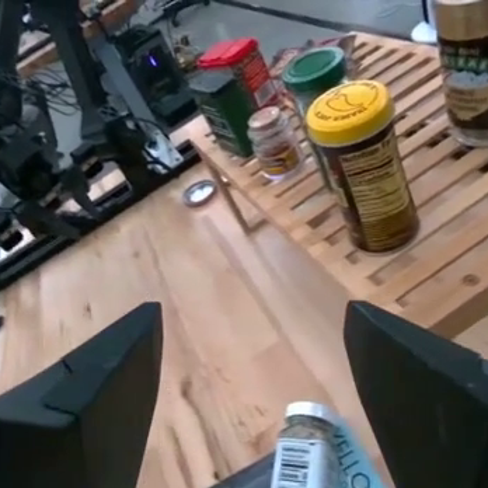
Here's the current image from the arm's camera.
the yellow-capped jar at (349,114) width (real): 4 centimetres.
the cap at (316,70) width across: 4 centimetres.
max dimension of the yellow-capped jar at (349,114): 12 centimetres.
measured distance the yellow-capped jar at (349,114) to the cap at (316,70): 7 centimetres.
